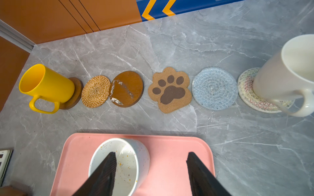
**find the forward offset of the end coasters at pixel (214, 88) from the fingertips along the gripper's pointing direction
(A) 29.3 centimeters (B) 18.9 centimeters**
(B)

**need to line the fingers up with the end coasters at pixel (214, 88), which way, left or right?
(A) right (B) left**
(A)

